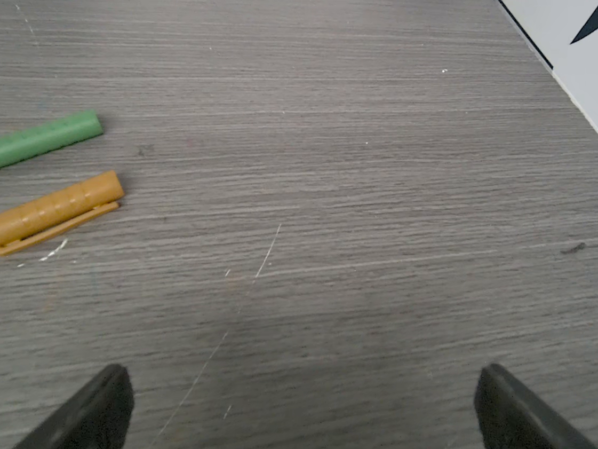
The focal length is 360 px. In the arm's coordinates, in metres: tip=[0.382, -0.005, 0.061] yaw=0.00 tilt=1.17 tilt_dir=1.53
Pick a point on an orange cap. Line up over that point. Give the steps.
Orange cap: pixel (31, 222)
Going straight down, the gripper lands at: (289, 415)
Error right in the picture ≈ -0.113 m
Error up in the picture ≈ 0.065 m
Picture right, in the arm's axes = (cos(yaw), sin(yaw)) = (cos(0.00), sin(0.00)) = (1.000, 0.000)
Picture up, in the arm's axes = (-sin(yaw), cos(yaw)) = (0.000, 1.000)
Move = error right · picture right + error up · picture up = -0.113 · (1.000, 0.000) + 0.065 · (0.000, 1.000) = (-0.113, 0.065) m
Goal = tip + move = (0.382, -0.005) + (-0.113, 0.065) = (0.269, 0.060) m
Length of the move = √((-0.113)² + 0.065²) = 0.130 m
Already lined up (within 0.02 m)? 0.130 ≥ 0.02, so no
